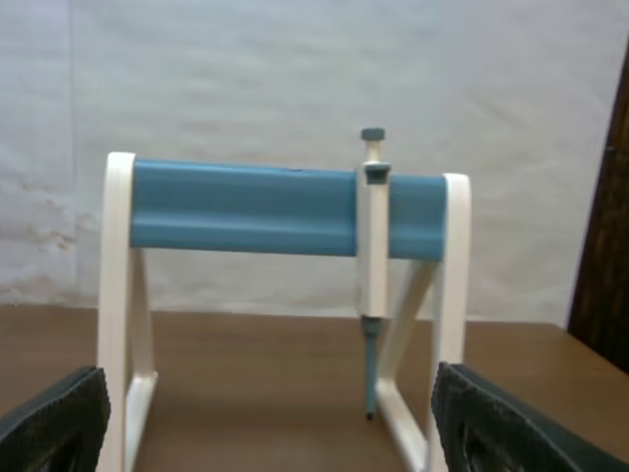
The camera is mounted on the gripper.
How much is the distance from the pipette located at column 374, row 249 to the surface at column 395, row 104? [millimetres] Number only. 371
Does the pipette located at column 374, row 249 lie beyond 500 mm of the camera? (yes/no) No
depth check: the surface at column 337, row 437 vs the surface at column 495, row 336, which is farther surface at column 495, row 336
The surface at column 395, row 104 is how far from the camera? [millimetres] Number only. 643
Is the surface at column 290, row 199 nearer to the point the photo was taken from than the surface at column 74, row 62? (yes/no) Yes
